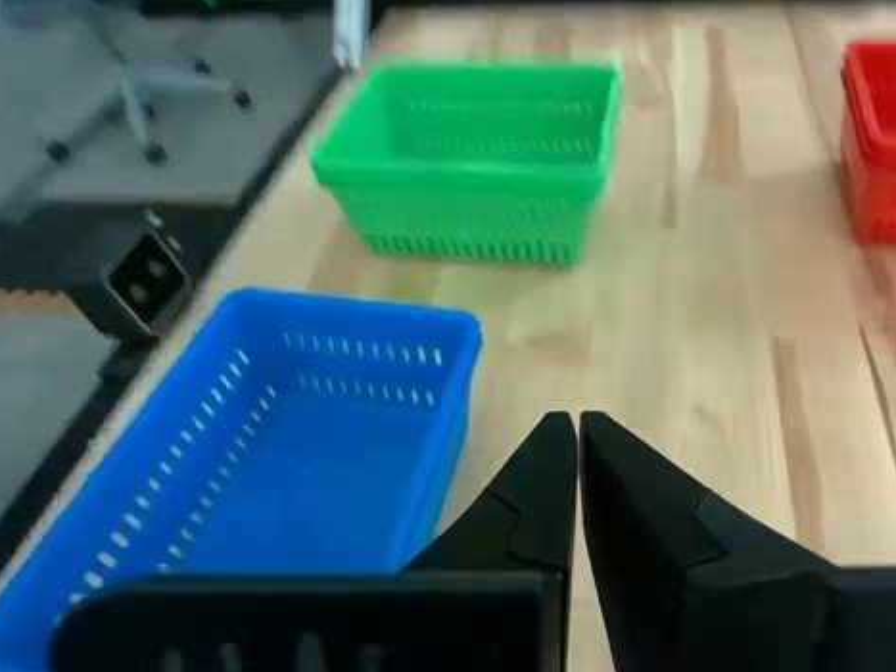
Which half, bottom or top, does the blue basket at pixel (275, 469) occupy after the frame is given a three-quarter turn anticlockwise? Format: JSON

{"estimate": "top"}

Is the strip of image to the left of the blue basket at pixel (275, 469) narrower than the strip to its right? Format: JSON

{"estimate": "yes"}

